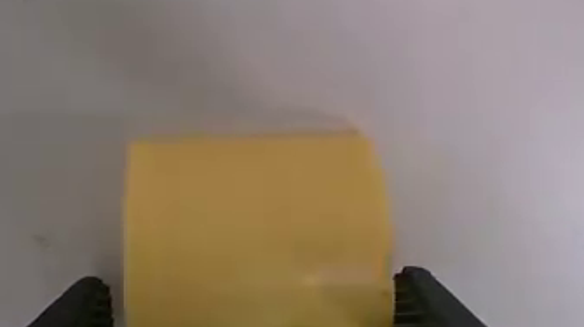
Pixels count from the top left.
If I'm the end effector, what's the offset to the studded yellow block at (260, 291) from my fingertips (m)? Shift 0.001 m right, 0.016 m up and 0.012 m back.
